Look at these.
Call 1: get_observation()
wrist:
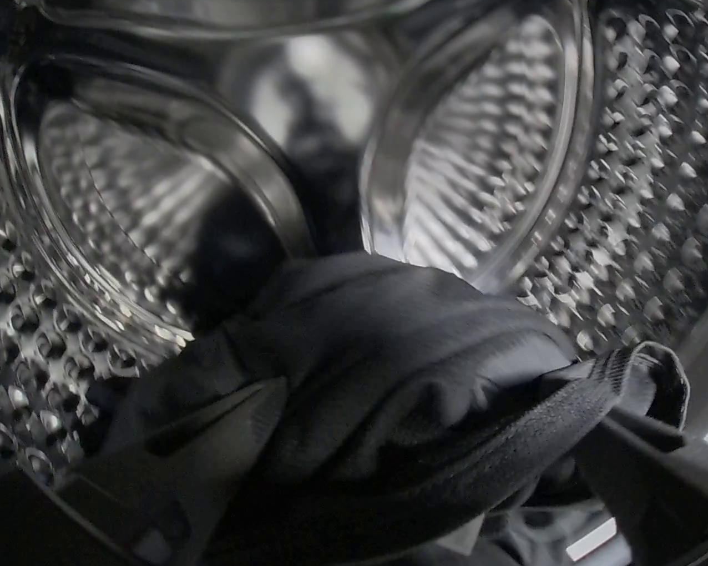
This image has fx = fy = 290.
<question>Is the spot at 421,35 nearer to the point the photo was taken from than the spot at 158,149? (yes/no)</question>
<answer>yes</answer>
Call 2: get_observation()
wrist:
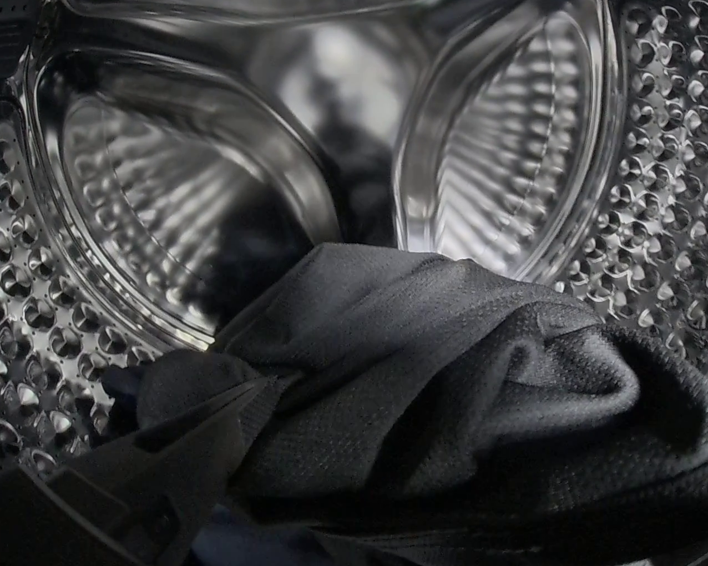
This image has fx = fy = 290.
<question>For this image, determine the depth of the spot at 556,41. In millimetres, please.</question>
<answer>Roughly 144 millimeters from the viewpoint.</answer>
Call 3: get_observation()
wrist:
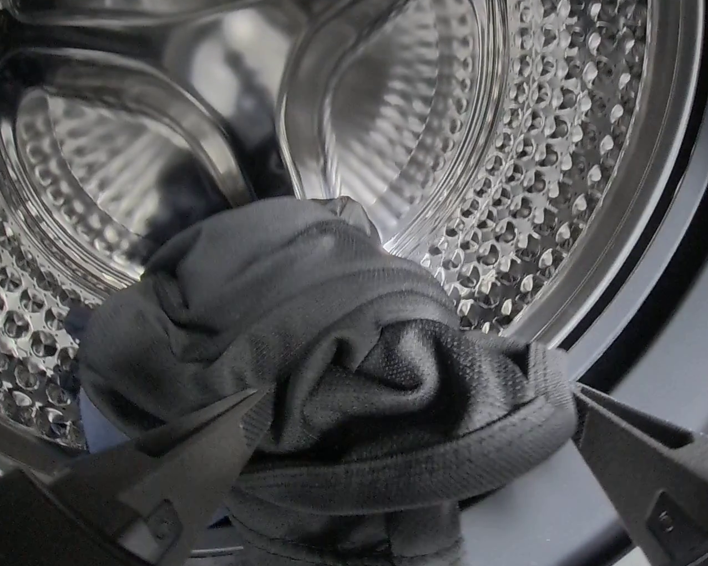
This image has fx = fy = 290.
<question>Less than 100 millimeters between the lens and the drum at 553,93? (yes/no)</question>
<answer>no</answer>
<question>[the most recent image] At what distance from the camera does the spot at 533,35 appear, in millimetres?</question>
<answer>The spot at 533,35 sits about 161 millimeters away.</answer>
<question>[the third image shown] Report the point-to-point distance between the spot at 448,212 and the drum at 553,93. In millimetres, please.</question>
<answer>~172 millimeters</answer>
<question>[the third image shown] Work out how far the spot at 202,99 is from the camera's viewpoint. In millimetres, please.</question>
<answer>It's roughly 178 millimeters from the lens.</answer>
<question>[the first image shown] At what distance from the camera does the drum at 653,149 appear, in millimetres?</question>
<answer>Approximately 130 millimeters.</answer>
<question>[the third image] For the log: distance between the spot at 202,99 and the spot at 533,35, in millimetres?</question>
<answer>Just about 281 millimeters.</answer>
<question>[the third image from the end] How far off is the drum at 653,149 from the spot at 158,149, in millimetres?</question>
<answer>Around 364 millimeters.</answer>
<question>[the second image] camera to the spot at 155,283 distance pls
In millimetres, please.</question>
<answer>232 millimeters from the camera.</answer>
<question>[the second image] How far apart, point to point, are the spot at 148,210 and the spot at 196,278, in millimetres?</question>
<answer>66 millimeters</answer>
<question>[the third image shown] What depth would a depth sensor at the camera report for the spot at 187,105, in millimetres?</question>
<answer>Estimated at 176 millimeters.</answer>
